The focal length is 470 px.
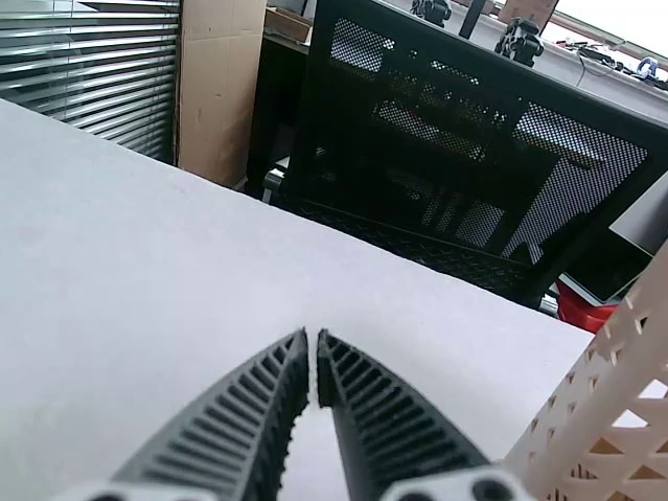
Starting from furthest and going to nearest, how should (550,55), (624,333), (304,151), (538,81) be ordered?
(550,55) > (304,151) > (538,81) > (624,333)

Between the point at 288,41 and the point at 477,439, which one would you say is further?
the point at 288,41

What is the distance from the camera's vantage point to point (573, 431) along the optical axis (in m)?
0.18

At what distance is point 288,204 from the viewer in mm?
709

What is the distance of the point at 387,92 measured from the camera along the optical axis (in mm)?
543

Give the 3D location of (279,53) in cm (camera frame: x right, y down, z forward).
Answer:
(-14.4, -52.1, 125.8)

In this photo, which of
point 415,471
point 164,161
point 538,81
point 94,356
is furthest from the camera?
point 164,161

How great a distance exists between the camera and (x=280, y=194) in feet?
2.38

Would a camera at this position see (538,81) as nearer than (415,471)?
No

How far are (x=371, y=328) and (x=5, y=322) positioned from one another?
210 mm

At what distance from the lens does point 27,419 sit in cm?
19.8

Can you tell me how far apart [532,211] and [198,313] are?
0.48 metres

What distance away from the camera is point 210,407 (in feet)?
0.32

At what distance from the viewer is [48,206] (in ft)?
1.04

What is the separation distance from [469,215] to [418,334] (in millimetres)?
330

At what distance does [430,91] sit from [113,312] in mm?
402

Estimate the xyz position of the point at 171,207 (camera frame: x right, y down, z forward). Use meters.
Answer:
(-0.124, -0.033, 0.363)

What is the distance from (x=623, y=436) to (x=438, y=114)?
0.43 m

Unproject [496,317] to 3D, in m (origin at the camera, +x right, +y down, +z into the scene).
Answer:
(0.136, 0.056, 0.396)

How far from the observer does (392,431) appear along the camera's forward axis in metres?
0.09

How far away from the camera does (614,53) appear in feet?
5.93

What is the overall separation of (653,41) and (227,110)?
174.2 cm

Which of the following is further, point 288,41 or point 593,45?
point 593,45
